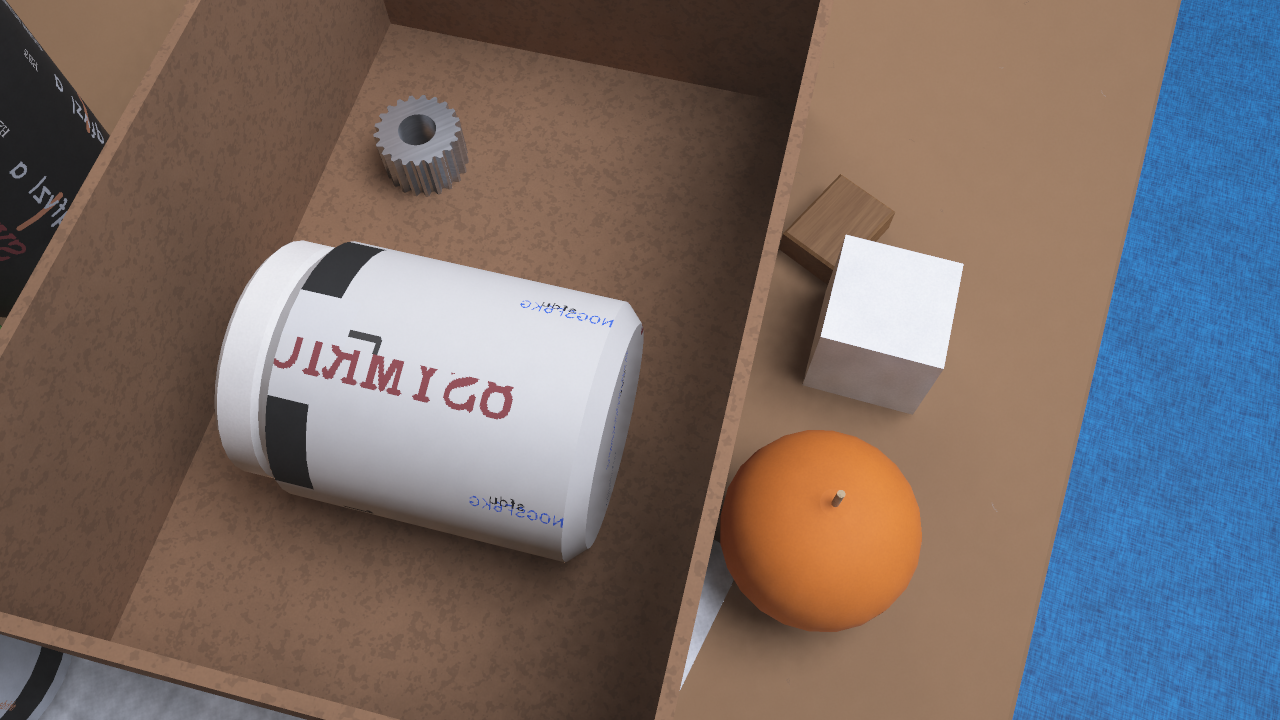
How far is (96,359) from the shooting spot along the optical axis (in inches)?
12.31

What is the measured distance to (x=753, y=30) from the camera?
418mm

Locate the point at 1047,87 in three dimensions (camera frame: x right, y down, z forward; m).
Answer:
(0.186, -0.124, 0.462)

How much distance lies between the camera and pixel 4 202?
0.357 meters

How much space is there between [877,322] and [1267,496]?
0.909 m

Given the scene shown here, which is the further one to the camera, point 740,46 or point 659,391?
point 740,46

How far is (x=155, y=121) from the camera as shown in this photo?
315 millimetres

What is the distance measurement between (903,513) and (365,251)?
193mm

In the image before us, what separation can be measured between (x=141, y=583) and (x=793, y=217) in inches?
11.43

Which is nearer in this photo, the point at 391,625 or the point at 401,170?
the point at 391,625

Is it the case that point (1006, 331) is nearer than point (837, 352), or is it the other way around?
point (837, 352)

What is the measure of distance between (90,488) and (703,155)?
0.878ft

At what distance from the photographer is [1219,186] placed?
121.5 cm

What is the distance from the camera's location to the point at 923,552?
1.226ft

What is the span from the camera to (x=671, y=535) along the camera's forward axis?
0.371 m

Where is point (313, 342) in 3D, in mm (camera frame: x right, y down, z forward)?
(-98, -5, 306)

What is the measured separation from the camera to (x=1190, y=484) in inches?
41.80
